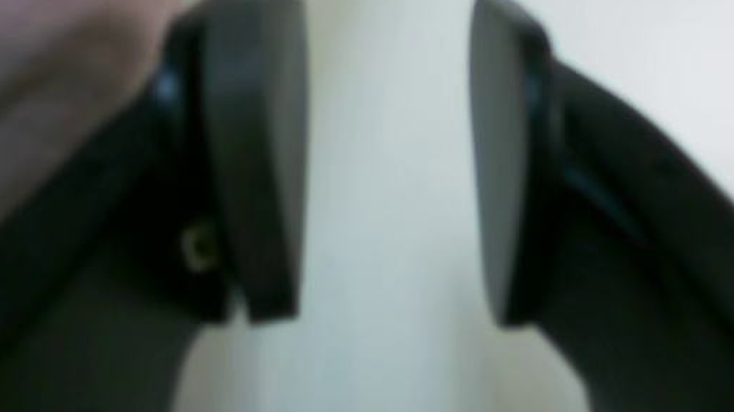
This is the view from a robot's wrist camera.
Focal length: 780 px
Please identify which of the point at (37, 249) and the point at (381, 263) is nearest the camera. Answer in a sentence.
Checking the point at (37, 249) against the point at (381, 263), the one with less depth is the point at (37, 249).
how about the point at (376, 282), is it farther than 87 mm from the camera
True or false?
true
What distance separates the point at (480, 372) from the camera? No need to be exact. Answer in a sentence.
In camera coordinates, the point at (480, 372) has a depth of 187 mm.
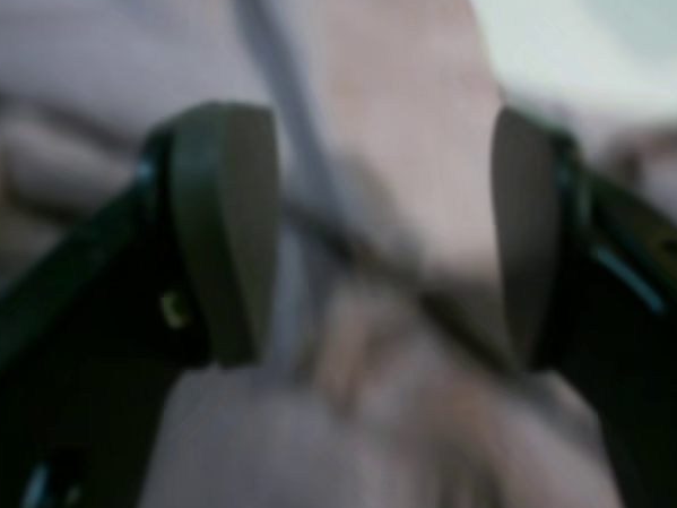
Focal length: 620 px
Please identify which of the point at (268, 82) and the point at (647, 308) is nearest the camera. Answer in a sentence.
Checking the point at (268, 82) against the point at (647, 308), the one with less depth is the point at (647, 308).
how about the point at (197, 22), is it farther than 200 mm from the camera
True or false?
false
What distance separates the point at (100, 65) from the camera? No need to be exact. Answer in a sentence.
In camera coordinates, the point at (100, 65) has a depth of 145 mm.
